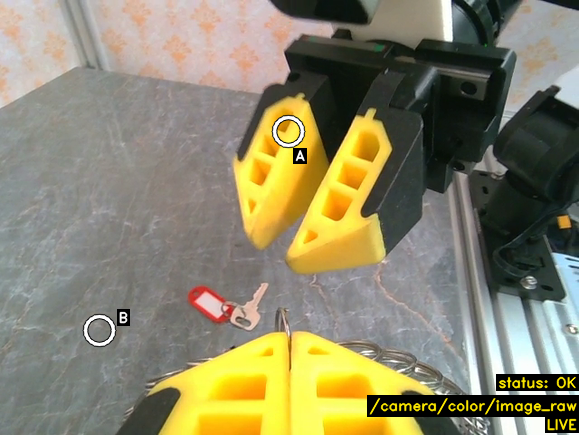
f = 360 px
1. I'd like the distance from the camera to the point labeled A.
Approx. 14.9 cm
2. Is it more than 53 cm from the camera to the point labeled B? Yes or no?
No
